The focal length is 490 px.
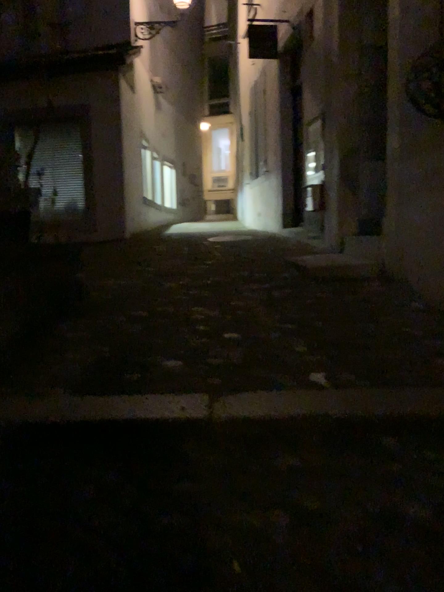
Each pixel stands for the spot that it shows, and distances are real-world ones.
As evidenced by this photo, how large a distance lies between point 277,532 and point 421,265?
104 inches

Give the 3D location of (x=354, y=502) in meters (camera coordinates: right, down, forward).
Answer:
(0.44, 0.71, 1.65)

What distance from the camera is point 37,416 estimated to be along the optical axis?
2051 millimetres

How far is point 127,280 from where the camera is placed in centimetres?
426

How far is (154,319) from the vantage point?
3.28 meters

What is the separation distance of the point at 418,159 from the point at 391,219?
2.09 feet

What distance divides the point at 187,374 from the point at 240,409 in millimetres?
437

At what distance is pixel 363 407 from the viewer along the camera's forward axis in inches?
84.4

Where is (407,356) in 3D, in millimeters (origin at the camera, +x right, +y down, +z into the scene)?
(1016, 364, 2686)

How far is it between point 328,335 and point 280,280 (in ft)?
4.50

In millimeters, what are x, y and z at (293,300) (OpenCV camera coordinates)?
(546, 84, 3695)

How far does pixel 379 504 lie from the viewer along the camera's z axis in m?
1.64

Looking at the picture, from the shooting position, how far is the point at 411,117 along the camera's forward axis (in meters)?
3.69

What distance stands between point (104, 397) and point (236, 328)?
1133 mm

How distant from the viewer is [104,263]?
4848mm

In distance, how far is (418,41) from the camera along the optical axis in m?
3.62

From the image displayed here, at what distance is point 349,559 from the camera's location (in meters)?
1.43
